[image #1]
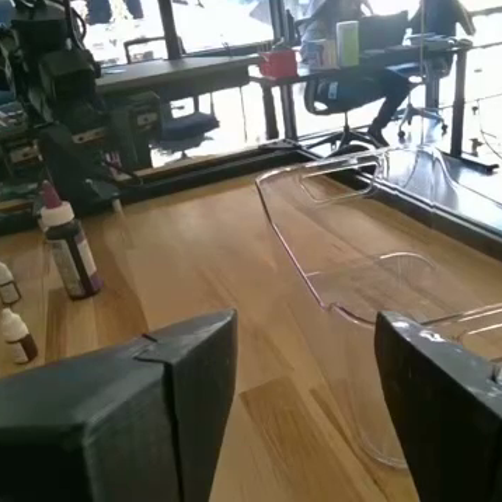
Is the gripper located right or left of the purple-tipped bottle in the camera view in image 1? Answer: right
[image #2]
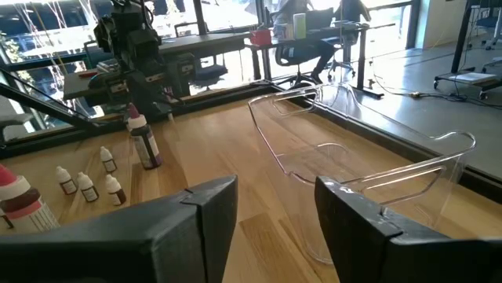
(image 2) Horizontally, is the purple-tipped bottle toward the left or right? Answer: left
